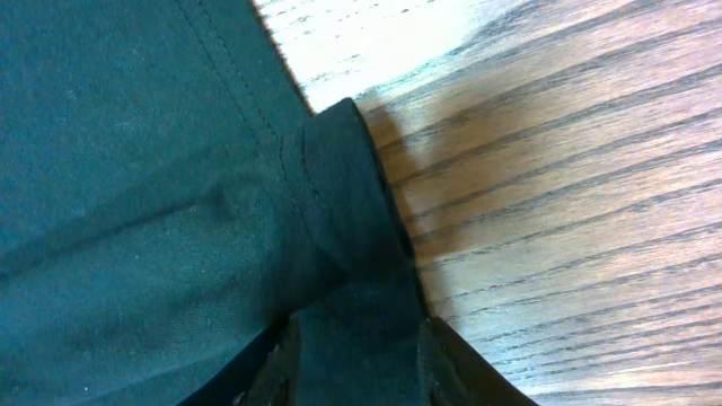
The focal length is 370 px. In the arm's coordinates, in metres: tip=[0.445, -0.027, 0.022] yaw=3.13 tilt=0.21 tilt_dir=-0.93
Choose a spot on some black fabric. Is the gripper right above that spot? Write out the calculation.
Black fabric: at (199, 218)
Spot straight below the gripper: (367, 288)
Gap right in the picture ≈ -0.057 m
Gap up in the picture ≈ 0.020 m
Picture right, in the arm's axes = (cos(yaw), sin(yaw)) = (cos(3.13), sin(3.13)) = (-1.000, 0.012)
Picture up, in the arm's axes = (-sin(yaw), cos(yaw)) = (-0.012, -1.000)
Move = gap right × picture right + gap up × picture up = -0.057 × (-1.000, 0.012) + 0.020 × (-0.012, -1.000) = (0.057, -0.021) m
Goal = tip + move = (0.445, -0.027) + (0.057, -0.021) = (0.502, -0.048) m
Length of the move = √(0.057² + (-0.021)²) = 0.061 m
Lined up (within 0.02 m)? 0.061 ≥ 0.02, so no
